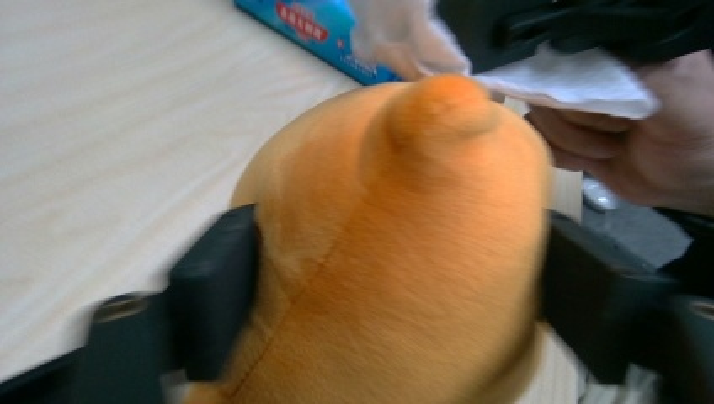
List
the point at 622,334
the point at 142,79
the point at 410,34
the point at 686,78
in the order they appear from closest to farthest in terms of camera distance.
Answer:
the point at 622,334 < the point at 410,34 < the point at 686,78 < the point at 142,79

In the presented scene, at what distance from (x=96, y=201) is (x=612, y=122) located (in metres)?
0.25

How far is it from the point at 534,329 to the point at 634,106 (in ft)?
0.24

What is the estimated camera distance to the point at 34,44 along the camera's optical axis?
0.25 meters

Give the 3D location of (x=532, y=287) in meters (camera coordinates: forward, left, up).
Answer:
(0.079, -0.038, -0.018)

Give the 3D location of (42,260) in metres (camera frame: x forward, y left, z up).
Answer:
(0.154, 0.134, -0.025)

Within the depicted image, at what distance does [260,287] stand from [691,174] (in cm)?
19.8

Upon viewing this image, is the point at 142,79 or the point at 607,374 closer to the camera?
the point at 607,374

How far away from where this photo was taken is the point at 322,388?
7.0 centimetres

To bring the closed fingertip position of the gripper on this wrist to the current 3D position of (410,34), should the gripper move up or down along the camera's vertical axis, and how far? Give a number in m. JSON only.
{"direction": "up", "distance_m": 0.053}

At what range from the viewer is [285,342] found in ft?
0.24

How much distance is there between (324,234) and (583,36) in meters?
0.10

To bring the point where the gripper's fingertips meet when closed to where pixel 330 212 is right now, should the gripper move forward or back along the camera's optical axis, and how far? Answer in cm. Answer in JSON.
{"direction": "back", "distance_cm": 4.0}

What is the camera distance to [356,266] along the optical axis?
0.07m

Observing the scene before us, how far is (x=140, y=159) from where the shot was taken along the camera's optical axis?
0.672 feet

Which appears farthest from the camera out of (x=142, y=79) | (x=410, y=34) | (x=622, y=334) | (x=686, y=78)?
(x=142, y=79)

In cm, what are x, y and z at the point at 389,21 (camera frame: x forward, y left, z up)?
(9.9, -0.9, 5.0)

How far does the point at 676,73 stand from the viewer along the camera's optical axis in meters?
0.14

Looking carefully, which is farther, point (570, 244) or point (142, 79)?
point (142, 79)

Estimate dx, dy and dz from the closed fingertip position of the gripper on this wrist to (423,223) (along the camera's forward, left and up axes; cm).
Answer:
(-4.3, -0.3, 0.3)

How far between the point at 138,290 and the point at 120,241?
28mm

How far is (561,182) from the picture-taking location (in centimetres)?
30.5

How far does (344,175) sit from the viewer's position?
75 mm

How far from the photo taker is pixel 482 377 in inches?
2.90

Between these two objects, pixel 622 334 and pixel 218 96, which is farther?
pixel 218 96

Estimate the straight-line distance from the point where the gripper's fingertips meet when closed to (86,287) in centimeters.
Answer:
13.2

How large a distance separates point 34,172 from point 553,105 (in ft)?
0.76
